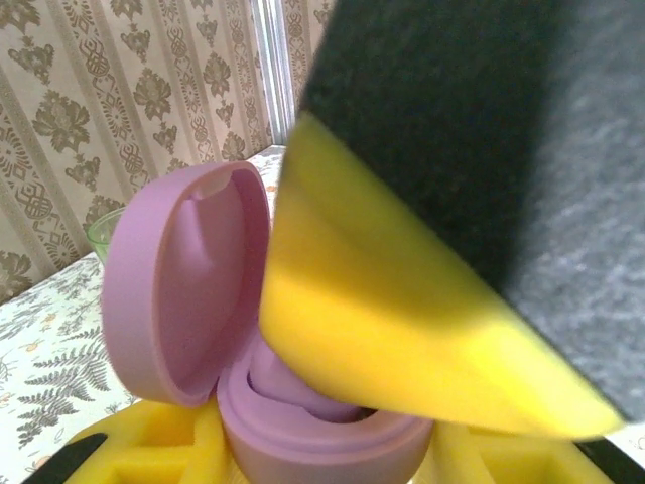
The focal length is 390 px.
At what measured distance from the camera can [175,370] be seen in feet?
0.211

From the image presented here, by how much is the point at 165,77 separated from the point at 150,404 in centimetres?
62.8

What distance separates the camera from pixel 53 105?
1.522ft

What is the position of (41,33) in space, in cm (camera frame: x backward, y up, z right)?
(-44.1, 23.6, -32.2)

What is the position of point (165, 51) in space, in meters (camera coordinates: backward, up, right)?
(-0.582, 0.285, -0.240)

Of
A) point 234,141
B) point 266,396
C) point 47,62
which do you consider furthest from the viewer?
point 234,141

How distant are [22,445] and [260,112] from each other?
2.187 ft

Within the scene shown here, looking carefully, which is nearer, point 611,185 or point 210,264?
point 611,185

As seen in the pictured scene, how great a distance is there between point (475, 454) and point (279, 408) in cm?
2.9

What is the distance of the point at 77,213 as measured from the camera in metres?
0.510

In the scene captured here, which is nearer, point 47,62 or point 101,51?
point 47,62

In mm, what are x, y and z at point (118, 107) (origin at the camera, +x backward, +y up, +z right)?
(-533, 185, -284)

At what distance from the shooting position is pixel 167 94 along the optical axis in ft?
1.968

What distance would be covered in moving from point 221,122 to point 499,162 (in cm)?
74.2

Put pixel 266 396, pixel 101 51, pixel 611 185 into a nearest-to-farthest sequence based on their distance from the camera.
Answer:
pixel 611 185 < pixel 266 396 < pixel 101 51

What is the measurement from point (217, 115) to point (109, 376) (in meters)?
0.498

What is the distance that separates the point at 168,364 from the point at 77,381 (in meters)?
0.347

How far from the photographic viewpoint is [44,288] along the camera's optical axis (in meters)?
0.457

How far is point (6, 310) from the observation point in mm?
429

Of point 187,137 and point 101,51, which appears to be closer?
point 101,51

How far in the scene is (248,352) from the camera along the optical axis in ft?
0.246

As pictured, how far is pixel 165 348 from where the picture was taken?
65 millimetres

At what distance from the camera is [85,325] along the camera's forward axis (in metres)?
0.397
